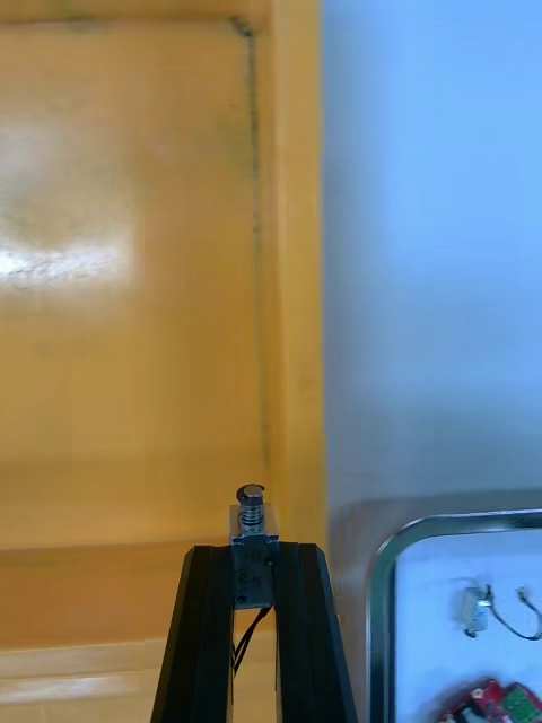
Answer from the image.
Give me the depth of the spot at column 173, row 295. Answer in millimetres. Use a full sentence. The distance from the camera to the spot at column 173, row 295 is 228 millimetres.
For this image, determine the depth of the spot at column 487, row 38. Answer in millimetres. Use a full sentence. The spot at column 487, row 38 appears at a camera distance of 212 millimetres.
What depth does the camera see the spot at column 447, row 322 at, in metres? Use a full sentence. Along the camera's viewing axis, the spot at column 447, row 322 is 0.239 metres out.
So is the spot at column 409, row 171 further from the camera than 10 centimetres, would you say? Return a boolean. True
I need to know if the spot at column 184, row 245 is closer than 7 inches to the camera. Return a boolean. False
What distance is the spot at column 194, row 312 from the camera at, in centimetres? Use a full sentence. The spot at column 194, row 312 is at a depth of 22.9 centimetres.
